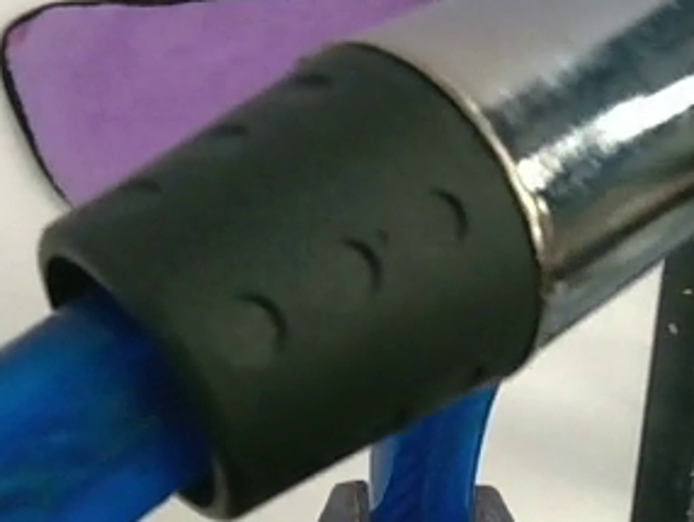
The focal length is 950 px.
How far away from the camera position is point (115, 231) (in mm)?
74

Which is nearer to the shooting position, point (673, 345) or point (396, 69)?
point (396, 69)

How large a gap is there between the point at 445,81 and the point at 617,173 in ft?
0.056

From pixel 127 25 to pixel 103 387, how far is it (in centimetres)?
51.2

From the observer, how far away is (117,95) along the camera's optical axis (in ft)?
1.737

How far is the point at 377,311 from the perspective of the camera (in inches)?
2.90

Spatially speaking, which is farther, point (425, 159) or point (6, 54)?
point (6, 54)

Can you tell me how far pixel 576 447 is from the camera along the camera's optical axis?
1.663ft

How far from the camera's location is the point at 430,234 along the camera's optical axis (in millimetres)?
75

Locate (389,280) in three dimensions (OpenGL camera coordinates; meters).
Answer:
(0.003, -0.002, -0.074)

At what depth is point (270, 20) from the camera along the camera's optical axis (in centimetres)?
58.6

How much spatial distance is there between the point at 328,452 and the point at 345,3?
1.815 feet

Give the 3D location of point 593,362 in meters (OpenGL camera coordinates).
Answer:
(0.143, -0.059, -0.536)

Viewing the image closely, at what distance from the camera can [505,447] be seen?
1.629 feet

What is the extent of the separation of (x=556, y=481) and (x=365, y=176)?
0.451 m

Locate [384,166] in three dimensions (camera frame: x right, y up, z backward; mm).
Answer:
(3, 7, -76)

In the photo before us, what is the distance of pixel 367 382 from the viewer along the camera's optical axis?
0.245 ft

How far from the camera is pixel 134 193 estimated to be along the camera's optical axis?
7.7 cm

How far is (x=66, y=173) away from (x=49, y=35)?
0.084 metres

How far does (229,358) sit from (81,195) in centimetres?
44.6
